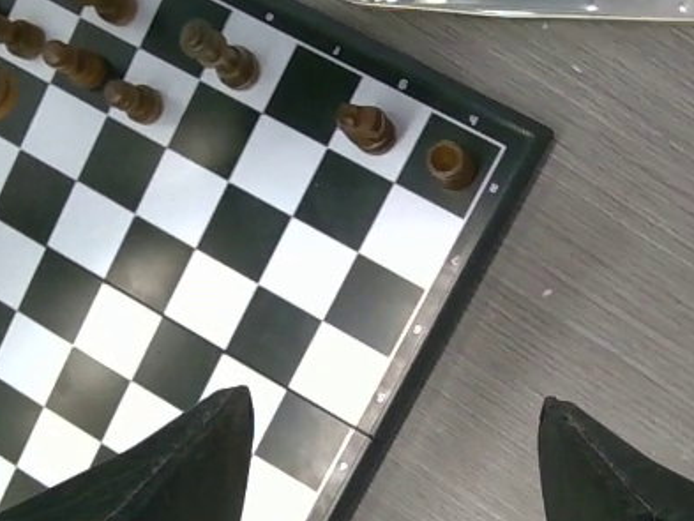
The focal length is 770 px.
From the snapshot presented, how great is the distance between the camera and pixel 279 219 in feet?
1.060

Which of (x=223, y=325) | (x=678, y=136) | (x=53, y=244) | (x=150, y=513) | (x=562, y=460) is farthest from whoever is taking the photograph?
(x=53, y=244)

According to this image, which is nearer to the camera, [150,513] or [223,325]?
[150,513]

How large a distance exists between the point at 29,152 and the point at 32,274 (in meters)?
0.054

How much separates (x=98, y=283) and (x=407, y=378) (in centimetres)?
14.2

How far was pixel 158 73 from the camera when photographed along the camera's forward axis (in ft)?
1.112

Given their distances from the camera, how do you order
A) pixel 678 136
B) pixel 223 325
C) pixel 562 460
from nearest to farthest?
1. pixel 562 460
2. pixel 678 136
3. pixel 223 325

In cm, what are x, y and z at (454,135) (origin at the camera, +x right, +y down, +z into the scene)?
(4.3, -4.9, 30.5)

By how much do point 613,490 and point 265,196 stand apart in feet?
0.818

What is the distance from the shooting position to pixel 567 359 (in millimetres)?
307

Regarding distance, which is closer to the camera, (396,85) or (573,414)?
(573,414)

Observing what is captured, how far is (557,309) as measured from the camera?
30.9 cm

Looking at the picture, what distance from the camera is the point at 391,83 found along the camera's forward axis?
313 millimetres

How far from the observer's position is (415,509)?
12.63 inches

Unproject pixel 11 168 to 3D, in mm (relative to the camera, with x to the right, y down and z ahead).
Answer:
(-149, -40, 356)

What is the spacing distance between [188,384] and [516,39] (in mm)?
200

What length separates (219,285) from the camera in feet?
1.078

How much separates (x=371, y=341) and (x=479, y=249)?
0.188 feet

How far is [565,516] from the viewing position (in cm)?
11.4

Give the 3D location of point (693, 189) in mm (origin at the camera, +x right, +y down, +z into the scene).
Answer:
(138, -28, 297)

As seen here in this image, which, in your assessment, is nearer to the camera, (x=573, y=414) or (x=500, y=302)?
(x=573, y=414)

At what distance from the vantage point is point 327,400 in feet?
1.035
